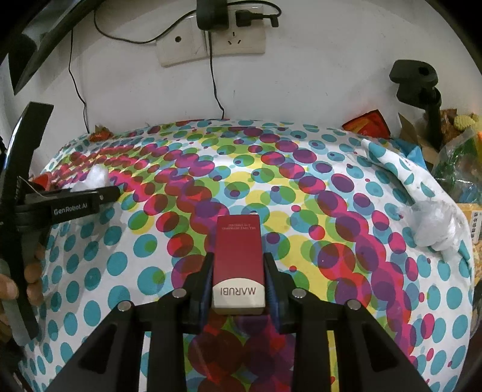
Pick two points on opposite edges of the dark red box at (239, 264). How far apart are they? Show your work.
True size ≈ 2.8 cm
Endpoints: (213, 265), (263, 264)
Size in the image = √((263 − 213)² + (265 − 264)²) = 50 px
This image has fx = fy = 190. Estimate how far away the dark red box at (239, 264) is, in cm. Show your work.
Distance = focal length × true size ÷ size in the image = 190 × 2.8 ÷ 50 = 10.6 cm
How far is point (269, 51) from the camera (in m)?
0.191
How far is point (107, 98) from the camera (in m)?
0.274
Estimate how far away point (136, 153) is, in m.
0.257
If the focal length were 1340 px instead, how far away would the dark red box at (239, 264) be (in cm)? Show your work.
Distance = focal length × true size ÷ size in the image = 1340 × 2.8 ÷ 50 = 75.0 cm
